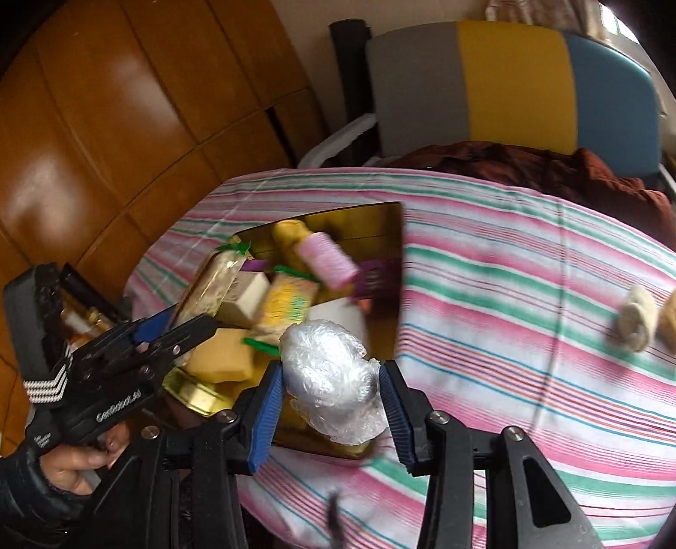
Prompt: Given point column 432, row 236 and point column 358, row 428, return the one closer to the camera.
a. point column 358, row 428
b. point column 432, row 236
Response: a

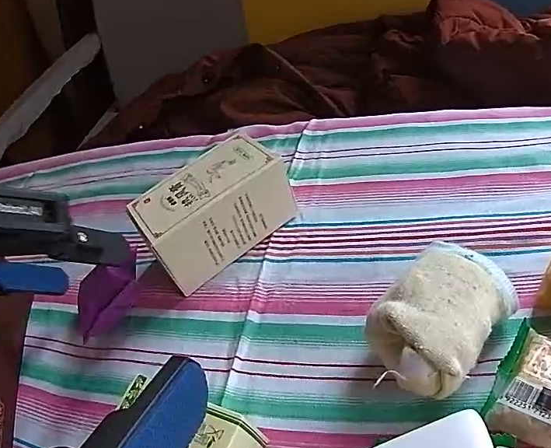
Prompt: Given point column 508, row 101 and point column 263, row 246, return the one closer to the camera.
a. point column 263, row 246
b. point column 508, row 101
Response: a

